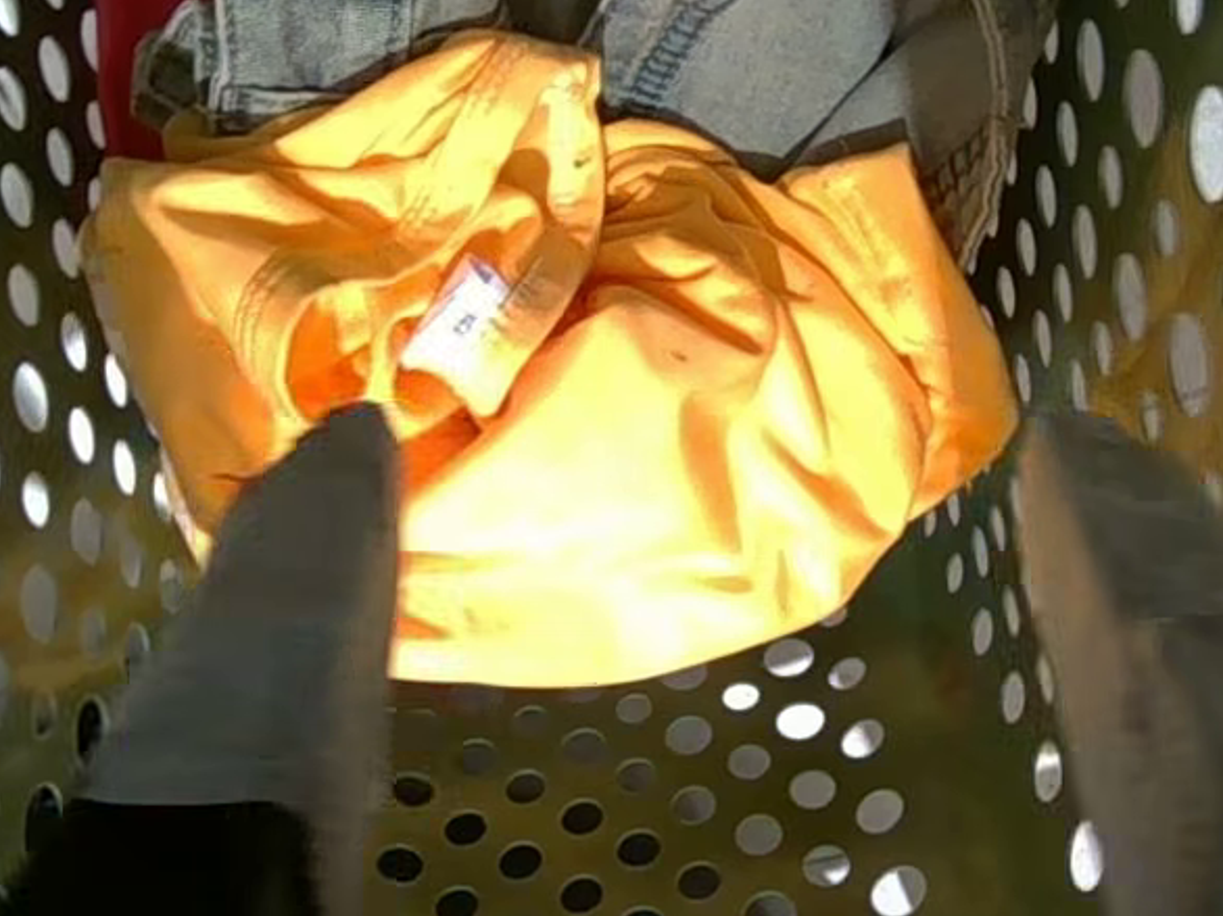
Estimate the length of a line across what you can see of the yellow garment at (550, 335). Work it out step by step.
True size ≈ 16.5 cm
Endpoints: (455, 38), (659, 673)
Apparent size = sqrt((659 - 455)^2 + (673 - 38)^2) = 667 px
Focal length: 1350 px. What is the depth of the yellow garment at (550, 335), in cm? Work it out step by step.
Depth = focal length * true size / apparent size = 1350 * 16.5 / 667 = 33.4 cm
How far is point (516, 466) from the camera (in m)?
0.310
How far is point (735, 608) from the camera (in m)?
0.348
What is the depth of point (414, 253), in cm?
29.4
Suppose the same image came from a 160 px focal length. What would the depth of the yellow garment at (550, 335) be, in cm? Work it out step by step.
Depth = focal length * true size / apparent size = 160 * 16.5 / 667 = 4.0 cm
